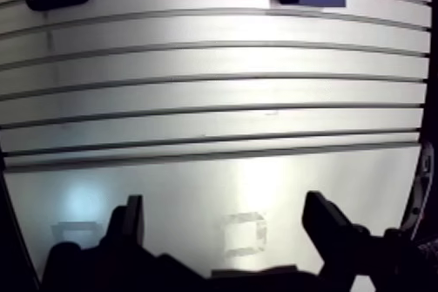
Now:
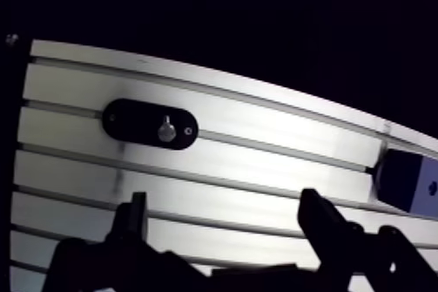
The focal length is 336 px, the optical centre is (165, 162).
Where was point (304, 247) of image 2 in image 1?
[217, 55]
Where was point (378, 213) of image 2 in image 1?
[287, 16]
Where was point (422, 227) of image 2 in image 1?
[351, 29]
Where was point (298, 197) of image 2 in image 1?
[197, 14]
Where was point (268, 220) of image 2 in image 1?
[173, 36]
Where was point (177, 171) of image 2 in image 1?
[88, 18]
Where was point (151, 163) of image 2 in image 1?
[68, 19]
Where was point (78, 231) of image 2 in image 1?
[34, 85]
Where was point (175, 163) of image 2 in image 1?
[85, 13]
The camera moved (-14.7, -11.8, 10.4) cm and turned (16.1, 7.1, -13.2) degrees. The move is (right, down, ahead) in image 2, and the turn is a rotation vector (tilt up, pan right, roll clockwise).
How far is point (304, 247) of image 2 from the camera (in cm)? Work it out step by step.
Same point in image 1: (217, 55)
Lens distortion: too large to triangulate
Depth ≈ 40.2 cm
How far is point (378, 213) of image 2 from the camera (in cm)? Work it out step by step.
Same point in image 1: (287, 16)
Lens distortion: too large to triangulate
Depth ≈ 40.3 cm
